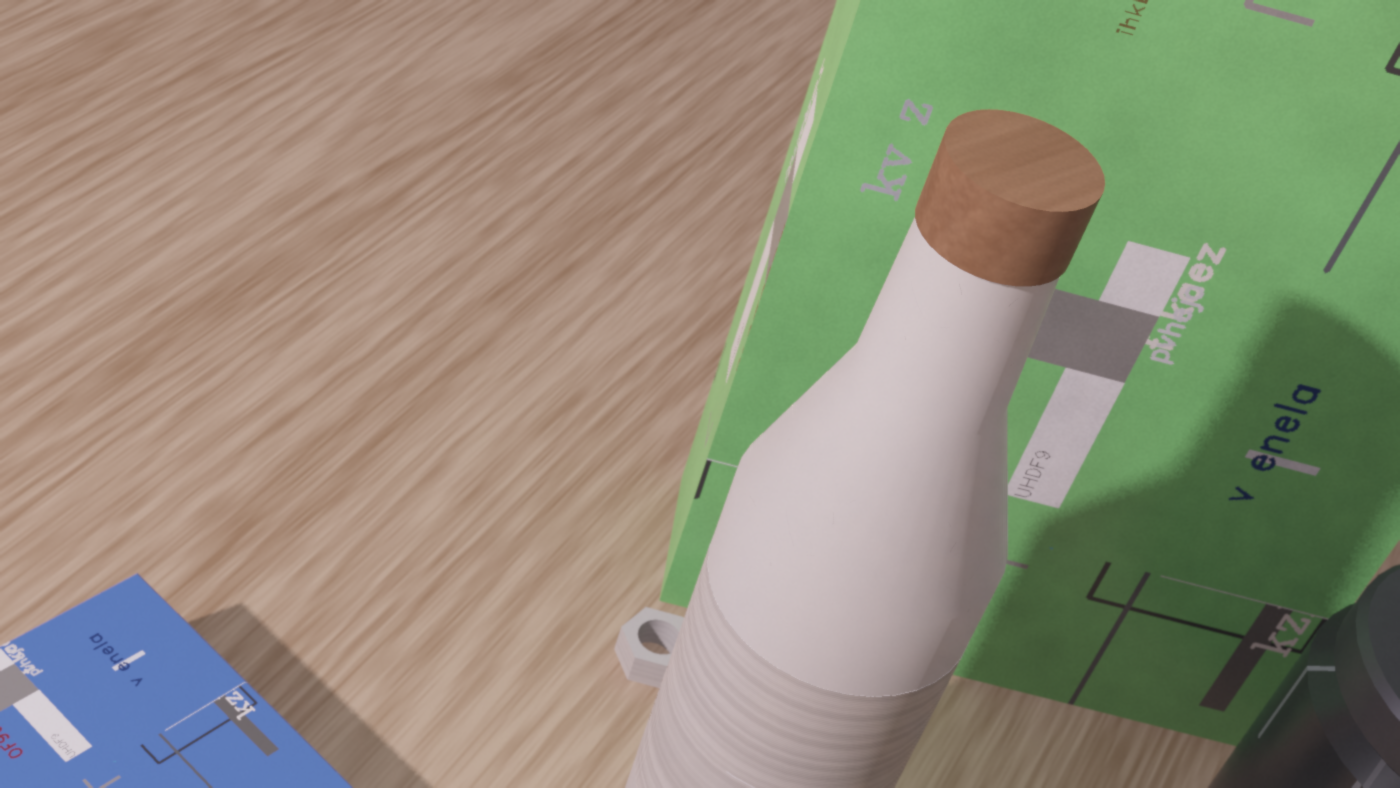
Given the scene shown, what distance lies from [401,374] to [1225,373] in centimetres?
25.9

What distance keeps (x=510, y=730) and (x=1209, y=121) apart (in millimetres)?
239

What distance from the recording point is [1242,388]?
46.8cm

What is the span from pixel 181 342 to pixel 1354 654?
35.5cm

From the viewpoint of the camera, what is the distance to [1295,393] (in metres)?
0.467

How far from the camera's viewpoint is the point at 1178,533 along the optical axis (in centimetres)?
50.3

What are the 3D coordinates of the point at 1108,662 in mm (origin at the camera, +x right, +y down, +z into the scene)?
(119, 78, 539)

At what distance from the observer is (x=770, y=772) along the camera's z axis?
40.3cm

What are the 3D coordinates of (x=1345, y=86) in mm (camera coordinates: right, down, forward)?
(143, -68, 410)

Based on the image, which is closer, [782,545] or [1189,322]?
[782,545]

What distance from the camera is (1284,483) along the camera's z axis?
487 mm

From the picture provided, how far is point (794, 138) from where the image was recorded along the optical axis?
0.491 meters

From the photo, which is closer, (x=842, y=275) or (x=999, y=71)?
(x=999, y=71)

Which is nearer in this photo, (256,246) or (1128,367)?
(1128,367)

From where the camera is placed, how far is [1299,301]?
449mm

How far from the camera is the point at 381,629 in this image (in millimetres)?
514

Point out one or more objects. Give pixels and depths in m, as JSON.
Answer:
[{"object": "bottle", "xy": [878, 493], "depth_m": 0.358}]

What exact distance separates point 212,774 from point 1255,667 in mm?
291
